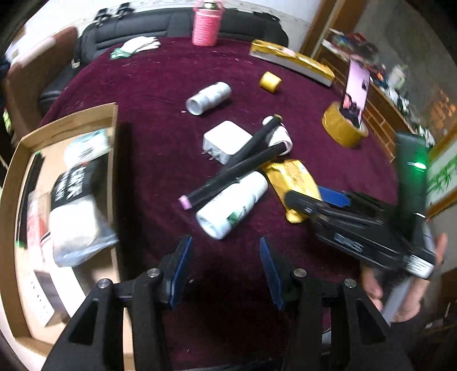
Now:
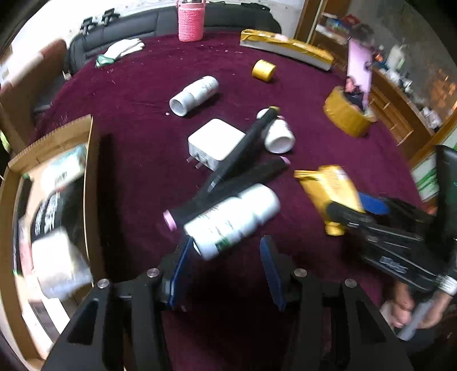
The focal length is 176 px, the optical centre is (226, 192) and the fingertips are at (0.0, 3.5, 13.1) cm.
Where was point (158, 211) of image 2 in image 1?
[173, 194]
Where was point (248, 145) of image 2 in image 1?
[254, 145]
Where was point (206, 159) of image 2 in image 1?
[219, 154]
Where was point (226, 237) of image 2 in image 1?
[236, 215]
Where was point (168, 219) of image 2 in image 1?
[183, 201]
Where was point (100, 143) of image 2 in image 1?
[119, 130]
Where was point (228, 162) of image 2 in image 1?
[238, 157]
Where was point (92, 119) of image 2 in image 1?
[115, 106]
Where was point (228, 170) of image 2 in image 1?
[238, 164]
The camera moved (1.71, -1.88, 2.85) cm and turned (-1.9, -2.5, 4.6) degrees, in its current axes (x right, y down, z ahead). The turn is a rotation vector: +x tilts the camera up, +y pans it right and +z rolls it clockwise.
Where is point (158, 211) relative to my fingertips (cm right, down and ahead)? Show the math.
Match in image 1: (173, 194)
Lens distortion: too large to triangulate
Depth by eye ≈ 16.2 cm
Right of the camera ≈ -6.7 cm
Down from the camera ≈ 1.9 cm
Offset = (right, down, depth) − fingertips = (-6.7, 1.9, 16.2) − (0.0, 3.5, 13.1) = (-6.7, -1.6, 3.1) cm
Between the fingers? no
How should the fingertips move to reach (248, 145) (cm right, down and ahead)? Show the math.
Match in image 1: (254, 145)
Lens distortion: too large to triangulate
Depth by eye ≈ 17.3 cm
Right of the camera ≈ 2.2 cm
Down from the camera ≈ -4.8 cm
Offset = (right, down, depth) − fingertips = (2.2, -4.8, 17.3) − (0.0, 3.5, 13.1) = (2.2, -8.3, 4.2) cm
Between the fingers? no
